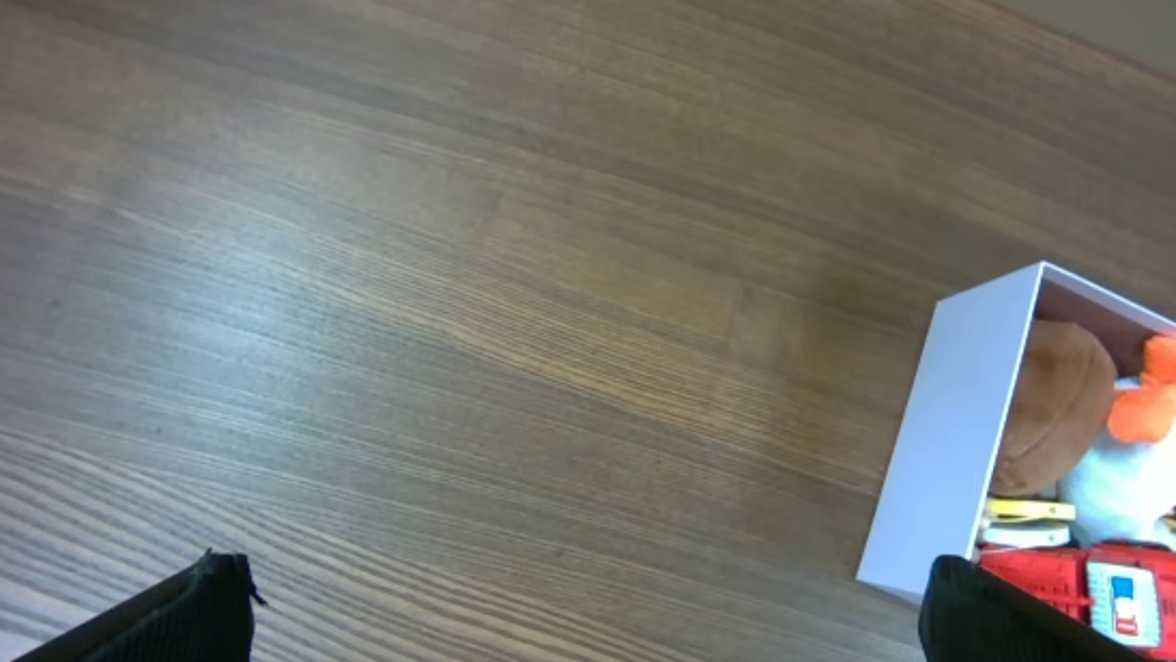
The brown plush lies at roughly 36.4 centimetres from the camera.
Width-wise, the brown plush comes in at 4.9 centimetres.
Based on the photo, the length of the brown plush is estimated at 9.2 centimetres.
